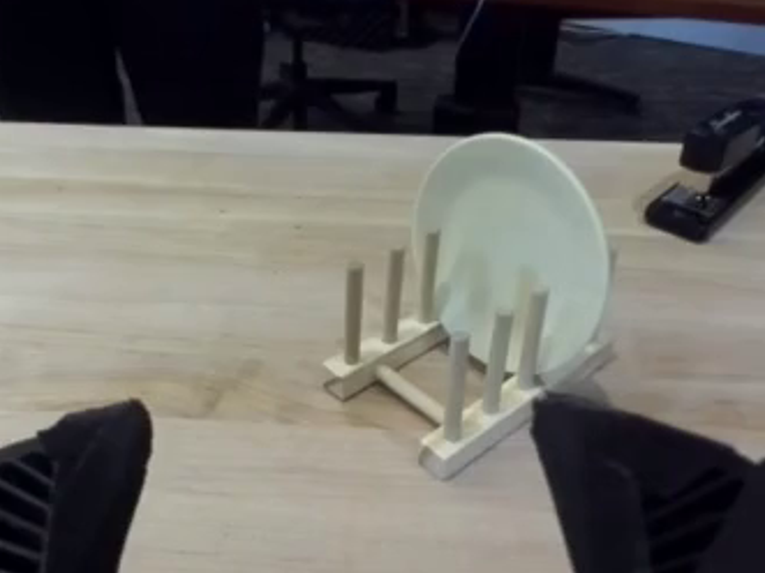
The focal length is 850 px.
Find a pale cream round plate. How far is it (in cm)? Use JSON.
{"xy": [507, 206], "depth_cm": 38.6}
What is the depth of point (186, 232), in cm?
53.6
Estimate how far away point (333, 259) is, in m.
0.511
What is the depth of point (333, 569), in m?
0.339
